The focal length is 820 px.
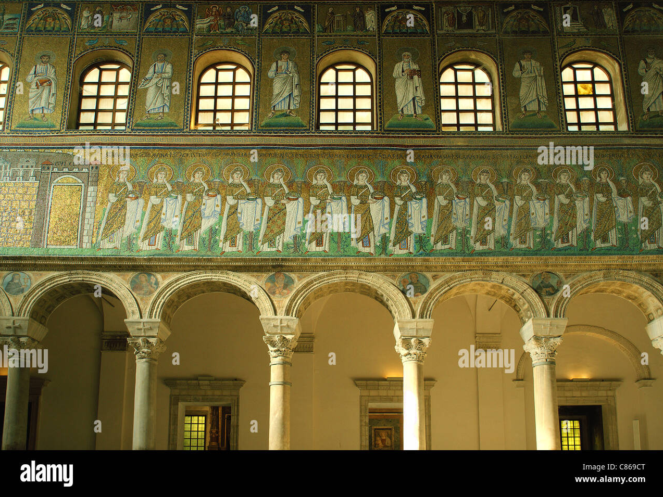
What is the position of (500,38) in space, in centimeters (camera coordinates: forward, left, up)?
(1520, -315, 391)

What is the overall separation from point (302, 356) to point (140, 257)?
439 cm

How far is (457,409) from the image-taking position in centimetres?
1645

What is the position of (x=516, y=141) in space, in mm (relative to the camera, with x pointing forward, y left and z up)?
(14315, -3244, 1882)

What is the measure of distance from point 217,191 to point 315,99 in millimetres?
2544

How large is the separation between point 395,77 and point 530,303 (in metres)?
4.80

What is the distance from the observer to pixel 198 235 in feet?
45.8

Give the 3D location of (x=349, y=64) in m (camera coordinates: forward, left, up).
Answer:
(15.52, -0.35, 3.50)

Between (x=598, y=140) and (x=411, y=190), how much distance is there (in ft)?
11.1

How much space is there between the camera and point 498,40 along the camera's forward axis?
15.2m

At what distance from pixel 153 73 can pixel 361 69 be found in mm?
3857

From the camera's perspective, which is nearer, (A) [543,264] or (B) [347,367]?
(A) [543,264]

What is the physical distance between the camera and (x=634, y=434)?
53.3 feet

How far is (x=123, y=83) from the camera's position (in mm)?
15342

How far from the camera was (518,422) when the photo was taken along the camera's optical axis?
16353 millimetres

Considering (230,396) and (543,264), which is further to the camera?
(230,396)

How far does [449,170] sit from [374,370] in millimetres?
4773

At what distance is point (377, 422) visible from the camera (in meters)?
16.6

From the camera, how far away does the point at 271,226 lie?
1399 centimetres

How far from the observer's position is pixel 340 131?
14414 millimetres
